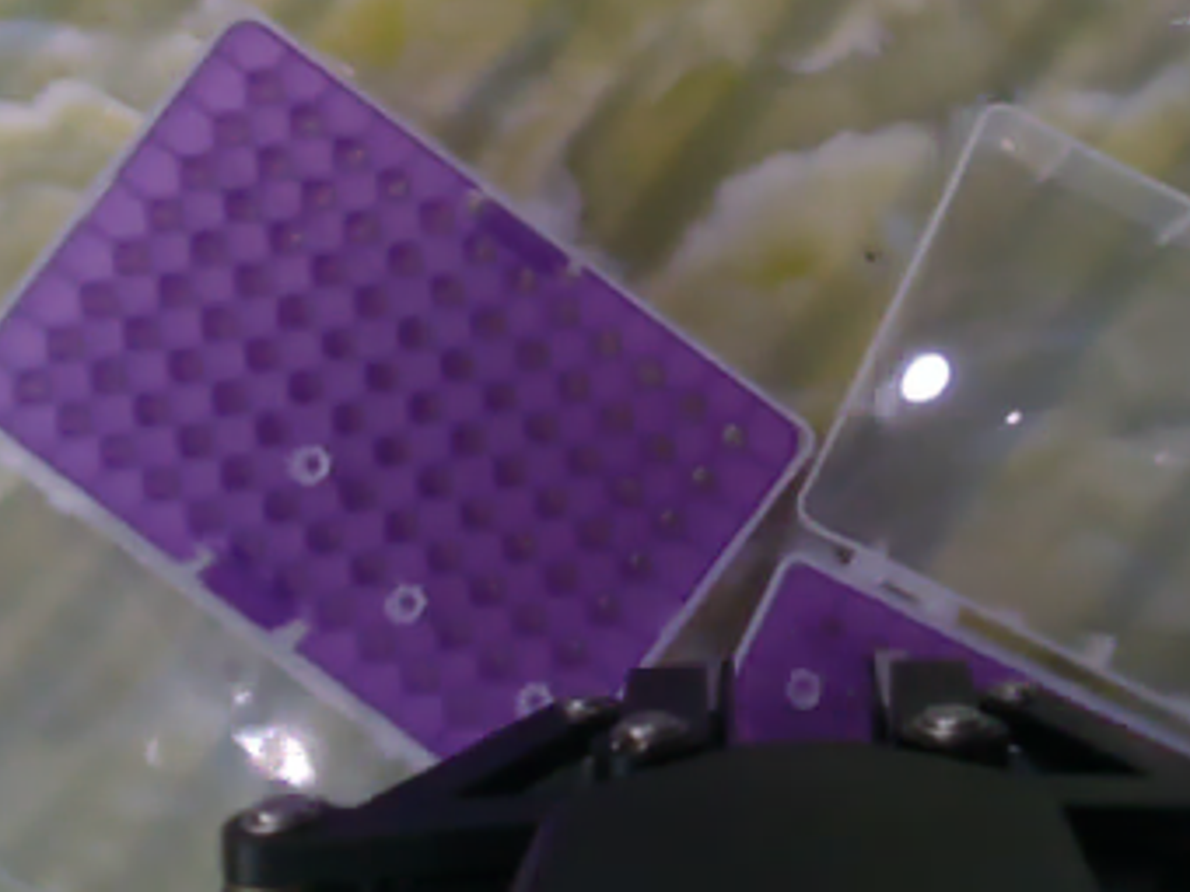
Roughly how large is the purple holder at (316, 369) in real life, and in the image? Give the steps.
Physical size ≈ 12.1 cm
Edges: (95, 201), (669, 631)
Apparent size = √((669 − 95)² + (631 − 201)²) = 717 px
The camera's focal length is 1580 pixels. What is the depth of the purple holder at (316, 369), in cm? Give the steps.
Depth = focal length × physical size / apparent size = 1580 × 12.1 / 717 = 26.7 cm
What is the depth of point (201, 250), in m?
0.267
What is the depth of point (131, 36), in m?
0.312
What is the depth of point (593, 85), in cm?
31.4
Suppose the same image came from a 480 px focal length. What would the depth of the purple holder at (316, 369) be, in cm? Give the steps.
Depth = focal length × physical size / apparent size = 480 × 12.1 / 717 = 8.1 cm
